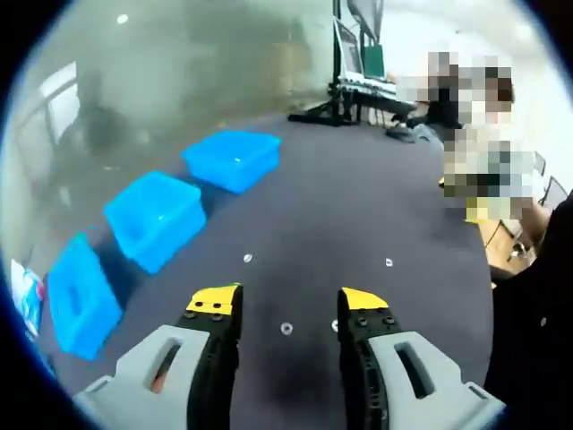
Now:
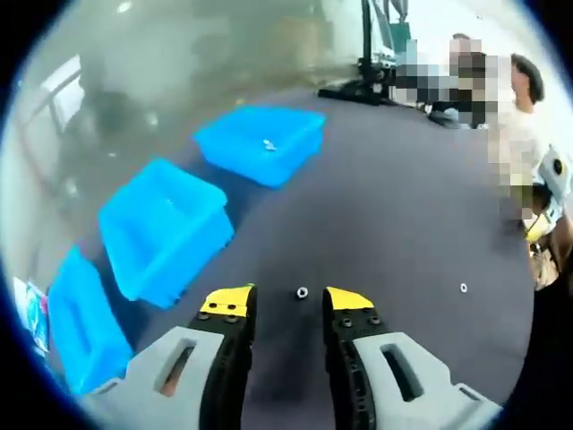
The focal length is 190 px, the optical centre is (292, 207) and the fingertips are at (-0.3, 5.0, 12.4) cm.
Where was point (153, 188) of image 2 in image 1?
[147, 192]
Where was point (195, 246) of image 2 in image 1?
[177, 226]
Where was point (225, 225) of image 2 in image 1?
[199, 214]
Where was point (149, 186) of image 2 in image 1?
[144, 190]
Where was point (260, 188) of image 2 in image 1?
[229, 193]
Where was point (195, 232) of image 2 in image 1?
[178, 215]
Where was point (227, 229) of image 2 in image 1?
[200, 218]
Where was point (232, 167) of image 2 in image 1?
[209, 178]
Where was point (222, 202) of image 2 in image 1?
[198, 196]
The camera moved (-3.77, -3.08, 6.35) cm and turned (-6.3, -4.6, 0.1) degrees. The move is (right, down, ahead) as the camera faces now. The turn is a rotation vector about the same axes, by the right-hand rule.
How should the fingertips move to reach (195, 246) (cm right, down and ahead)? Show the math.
Match in image 1: (177, 226)
Lens distortion: large, but it mostly cancels out here
Without the rotation = (177, 226) rotated by (6.3, 4.6, -0.1) degrees = (197, 205)
Parallax in y = 205 - 246 = -41 px
Pixels from centre = 205 - 207 = -2 px
Depth = (focal length * move down - pixels from centre * move ahead) / parallax = (190 * (-3.08) - (-2) * 6.35) / (-41) = (-585.2 - (-12.7)) / (-41) = -572.5 / (-41) = 14.0 cm
Right of the camera ≈ -8.0 cm
Down from the camera ≈ 3.2 cm
Offset = (right, down, depth) - fingertips = (-8.0, 3.2, 14.0) - (-0.3, 5.0, 12.4) = (-7.7, -1.8, 1.6) cm
If I closed now, would that point be between the fingertips? no
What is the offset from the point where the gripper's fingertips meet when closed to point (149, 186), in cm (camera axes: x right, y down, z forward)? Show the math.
Match in image 1: (144, 190)
Lens distortion: too large to triangulate
Depth ≈ 20.2 cm
Right of the camera ≈ -19.2 cm
Down from the camera ≈ -2.8 cm
Offset = (right, down, depth) - fingertips = (-19.2, -2.8, 20.2) - (-0.3, 5.0, 12.4) = (-18.9, -7.8, 7.8) cm
If I closed now, would that point be between the fingertips? no
